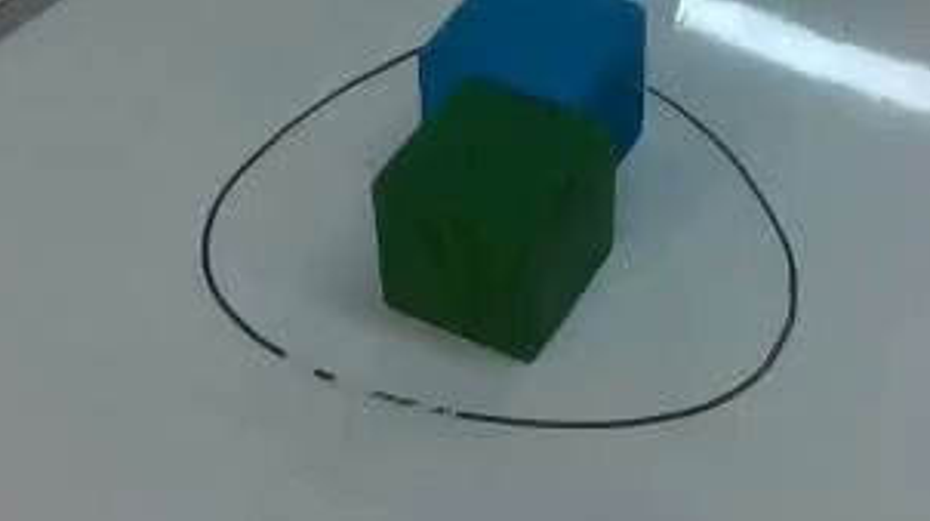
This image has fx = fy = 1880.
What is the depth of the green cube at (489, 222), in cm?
51.8
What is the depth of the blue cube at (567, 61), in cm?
55.9
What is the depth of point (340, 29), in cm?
62.6
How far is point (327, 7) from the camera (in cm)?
63.4
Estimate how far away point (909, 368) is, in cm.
51.1
